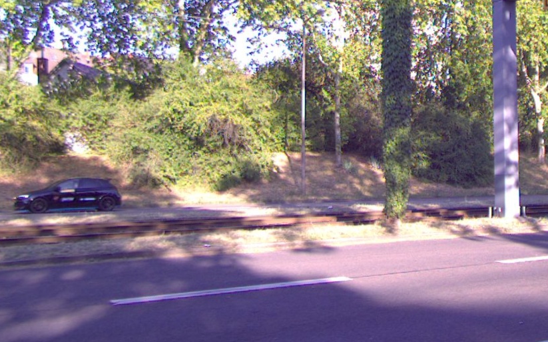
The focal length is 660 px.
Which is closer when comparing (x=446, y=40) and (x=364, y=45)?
(x=364, y=45)

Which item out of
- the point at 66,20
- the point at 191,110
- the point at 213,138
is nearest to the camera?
the point at 191,110

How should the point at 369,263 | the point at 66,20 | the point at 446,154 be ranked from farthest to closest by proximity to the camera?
the point at 446,154
the point at 66,20
the point at 369,263

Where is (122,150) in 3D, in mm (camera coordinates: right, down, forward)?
(-8071, -1092, 38323)

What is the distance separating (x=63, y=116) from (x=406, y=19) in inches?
1165

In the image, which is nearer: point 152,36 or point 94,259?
point 94,259

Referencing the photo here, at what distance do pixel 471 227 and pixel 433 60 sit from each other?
41.7 m

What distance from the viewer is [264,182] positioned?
40.0 m

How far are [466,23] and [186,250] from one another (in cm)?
3924

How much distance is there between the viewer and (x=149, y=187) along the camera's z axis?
122ft

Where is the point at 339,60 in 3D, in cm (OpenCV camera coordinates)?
(447, -719, 4440)

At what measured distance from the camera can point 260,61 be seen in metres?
47.9

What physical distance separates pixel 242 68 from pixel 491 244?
30.0 m

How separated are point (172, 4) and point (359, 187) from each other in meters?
16.4

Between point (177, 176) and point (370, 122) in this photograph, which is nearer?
point (177, 176)

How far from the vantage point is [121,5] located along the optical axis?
39.7m

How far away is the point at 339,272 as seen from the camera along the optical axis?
919 cm

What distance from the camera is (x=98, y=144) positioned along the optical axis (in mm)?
43780

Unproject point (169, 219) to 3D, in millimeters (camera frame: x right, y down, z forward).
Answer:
(-2868, 1329, 19698)

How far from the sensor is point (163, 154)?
123ft

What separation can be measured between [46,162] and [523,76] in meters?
36.7

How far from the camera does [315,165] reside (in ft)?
144

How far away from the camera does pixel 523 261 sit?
9.78 m
